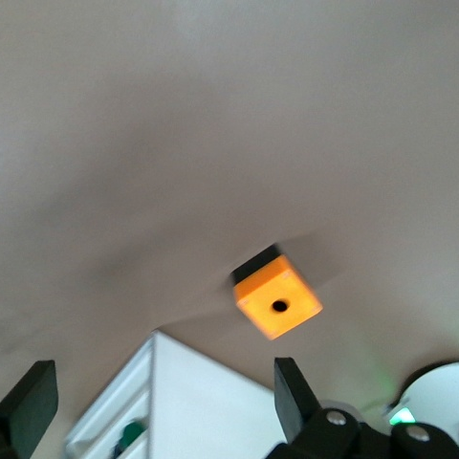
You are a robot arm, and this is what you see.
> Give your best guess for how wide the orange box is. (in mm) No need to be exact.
Around 78 mm, I'd say.
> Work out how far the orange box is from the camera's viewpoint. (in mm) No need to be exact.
Close to 431 mm.
